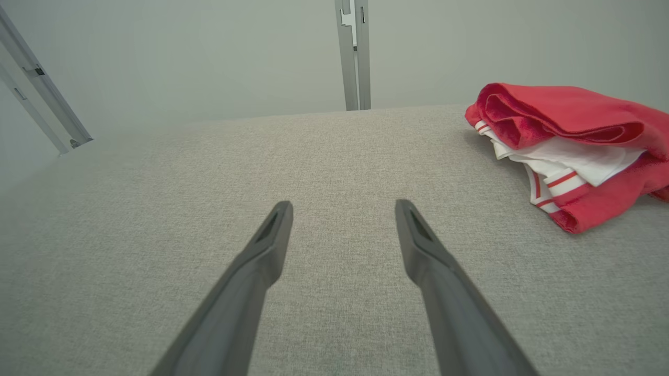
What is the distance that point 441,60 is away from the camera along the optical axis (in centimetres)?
65.8

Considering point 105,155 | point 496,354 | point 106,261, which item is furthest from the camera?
point 105,155

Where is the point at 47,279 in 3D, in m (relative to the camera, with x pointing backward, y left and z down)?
(-0.239, 0.282, 0.091)

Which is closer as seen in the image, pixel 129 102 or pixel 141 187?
pixel 141 187

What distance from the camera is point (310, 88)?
74.5 centimetres

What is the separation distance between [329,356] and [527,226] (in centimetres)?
18.9

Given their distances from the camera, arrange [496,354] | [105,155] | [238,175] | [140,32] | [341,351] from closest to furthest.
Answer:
[496,354]
[341,351]
[238,175]
[105,155]
[140,32]

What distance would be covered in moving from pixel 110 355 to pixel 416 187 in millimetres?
293

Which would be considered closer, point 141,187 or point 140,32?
point 141,187

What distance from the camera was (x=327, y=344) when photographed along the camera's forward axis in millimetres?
170

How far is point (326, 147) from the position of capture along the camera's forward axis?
0.344 m

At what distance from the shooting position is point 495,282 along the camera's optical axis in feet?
0.603

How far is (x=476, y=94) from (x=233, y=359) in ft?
2.674

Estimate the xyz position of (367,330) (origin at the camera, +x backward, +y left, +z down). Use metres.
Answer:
(-0.172, -0.023, 0.097)

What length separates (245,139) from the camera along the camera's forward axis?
15.82 inches

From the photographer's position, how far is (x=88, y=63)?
0.761 m

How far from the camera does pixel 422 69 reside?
67.8cm

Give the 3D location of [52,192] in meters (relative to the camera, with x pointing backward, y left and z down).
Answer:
(-0.361, 0.413, 0.008)

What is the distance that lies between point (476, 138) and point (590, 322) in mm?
225

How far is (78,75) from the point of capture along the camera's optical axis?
78.9cm

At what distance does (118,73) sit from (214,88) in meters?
0.311

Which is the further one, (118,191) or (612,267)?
(118,191)

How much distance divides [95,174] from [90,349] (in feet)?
0.975
